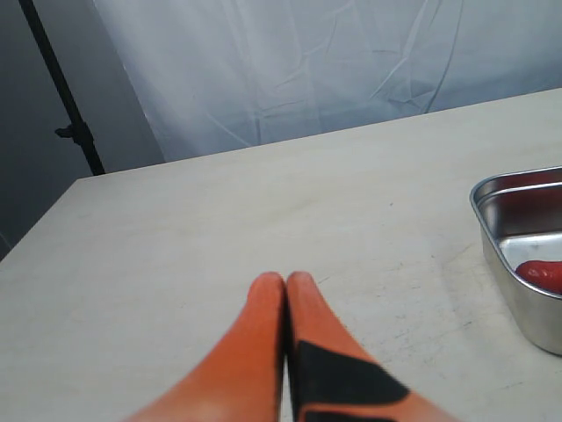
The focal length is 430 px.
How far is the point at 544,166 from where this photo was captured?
0.494m

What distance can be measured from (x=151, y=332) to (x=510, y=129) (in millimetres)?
511

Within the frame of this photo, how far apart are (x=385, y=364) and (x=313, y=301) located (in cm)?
25.5

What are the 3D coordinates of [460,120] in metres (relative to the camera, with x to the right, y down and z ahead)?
(0.266, -0.105, 0.642)

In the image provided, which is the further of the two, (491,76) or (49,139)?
(49,139)

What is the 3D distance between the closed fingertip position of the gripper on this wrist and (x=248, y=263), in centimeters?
34.0

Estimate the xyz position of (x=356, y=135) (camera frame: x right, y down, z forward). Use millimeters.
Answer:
(118, -86, 672)

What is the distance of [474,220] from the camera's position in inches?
17.32

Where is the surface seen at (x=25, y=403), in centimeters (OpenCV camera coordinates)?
(-21.1, 17.5, 36.1)

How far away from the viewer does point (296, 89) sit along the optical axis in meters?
0.738

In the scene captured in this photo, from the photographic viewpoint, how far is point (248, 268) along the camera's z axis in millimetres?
448

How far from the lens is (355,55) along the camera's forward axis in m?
0.703

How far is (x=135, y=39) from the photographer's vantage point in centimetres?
70.8

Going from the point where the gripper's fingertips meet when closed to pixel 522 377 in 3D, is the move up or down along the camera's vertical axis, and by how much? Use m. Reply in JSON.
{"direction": "down", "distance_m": 0.092}

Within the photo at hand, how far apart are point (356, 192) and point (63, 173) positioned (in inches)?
28.43

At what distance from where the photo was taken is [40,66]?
82.7 centimetres

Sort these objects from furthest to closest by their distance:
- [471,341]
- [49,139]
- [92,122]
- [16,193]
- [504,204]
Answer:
[16,193]
[49,139]
[92,122]
[504,204]
[471,341]

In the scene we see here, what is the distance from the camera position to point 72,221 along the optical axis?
0.623 metres

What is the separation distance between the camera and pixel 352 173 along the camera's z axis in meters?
0.572

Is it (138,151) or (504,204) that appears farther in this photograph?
(138,151)

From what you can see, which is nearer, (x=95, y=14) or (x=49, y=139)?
(x=95, y=14)

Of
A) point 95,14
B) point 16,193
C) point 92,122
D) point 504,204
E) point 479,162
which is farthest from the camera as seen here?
point 16,193

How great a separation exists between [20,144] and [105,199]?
1.460ft

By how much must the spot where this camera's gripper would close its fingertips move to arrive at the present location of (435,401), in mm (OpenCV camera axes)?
(102, 107, 170)

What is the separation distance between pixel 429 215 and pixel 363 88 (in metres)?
0.336

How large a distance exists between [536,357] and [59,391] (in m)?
0.370

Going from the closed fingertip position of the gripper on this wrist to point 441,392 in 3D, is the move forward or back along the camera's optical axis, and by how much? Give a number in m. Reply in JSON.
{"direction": "forward", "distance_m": 0.175}
